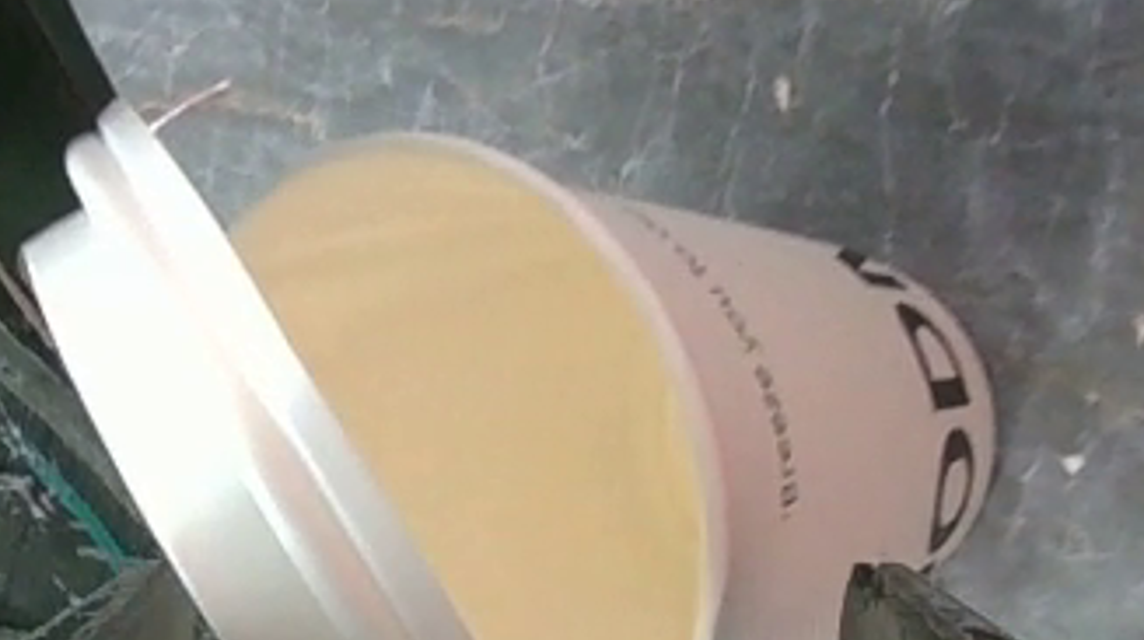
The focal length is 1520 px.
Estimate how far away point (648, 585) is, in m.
0.153
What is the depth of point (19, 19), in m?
0.186
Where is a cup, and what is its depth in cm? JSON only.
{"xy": [523, 421], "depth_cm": 15.7}
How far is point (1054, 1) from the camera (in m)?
0.233
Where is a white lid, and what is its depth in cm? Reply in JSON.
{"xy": [285, 540], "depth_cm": 12.4}
